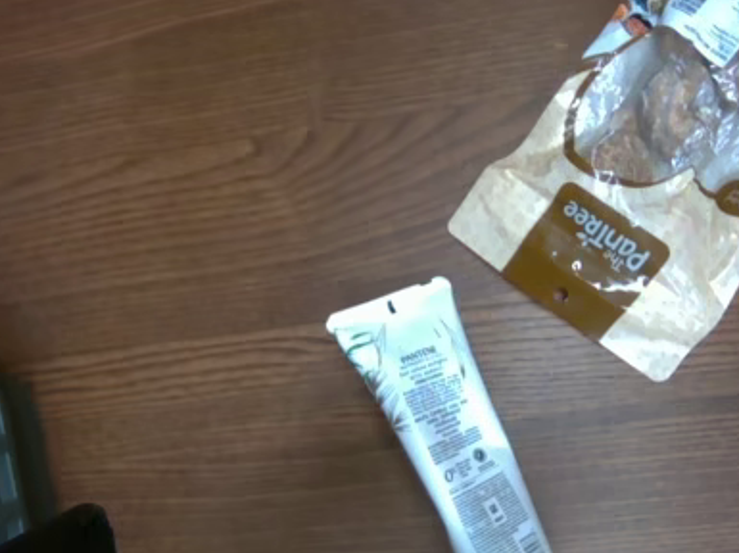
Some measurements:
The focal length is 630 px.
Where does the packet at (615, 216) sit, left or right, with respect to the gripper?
right
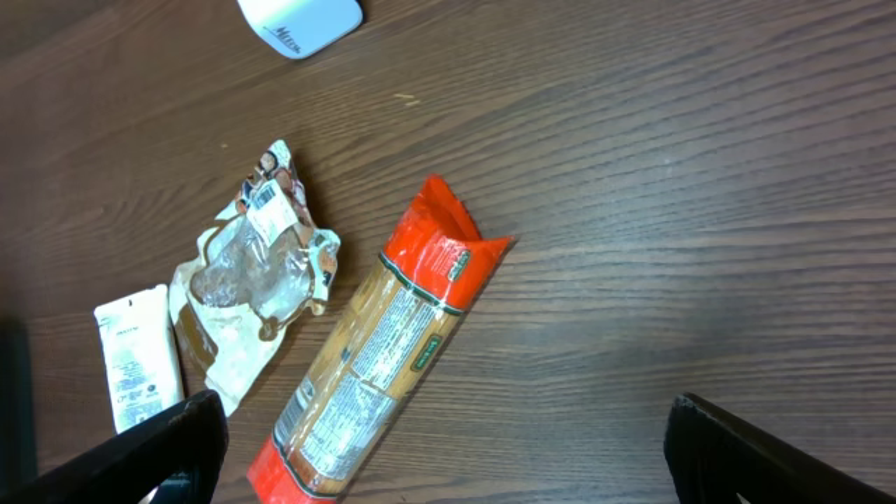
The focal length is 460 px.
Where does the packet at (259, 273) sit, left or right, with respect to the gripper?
left
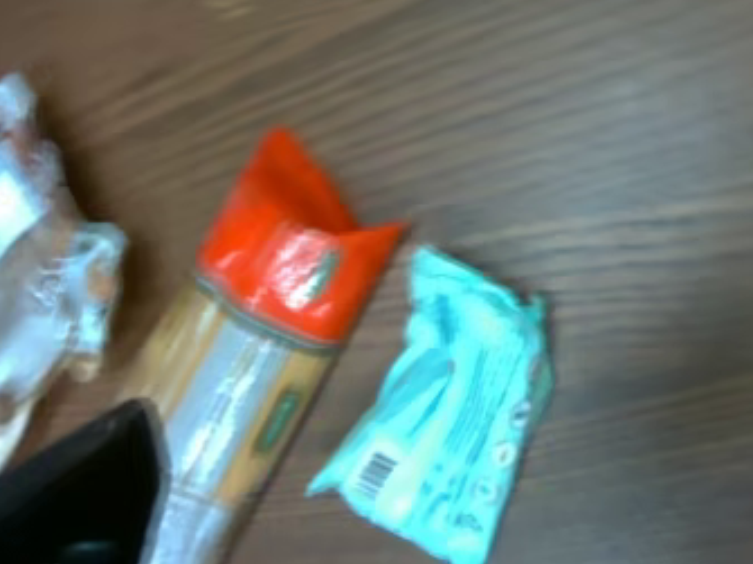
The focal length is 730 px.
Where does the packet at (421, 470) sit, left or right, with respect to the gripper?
left
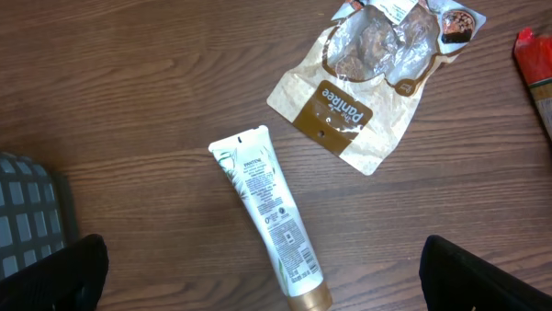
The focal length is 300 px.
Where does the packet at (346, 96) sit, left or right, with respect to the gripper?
right
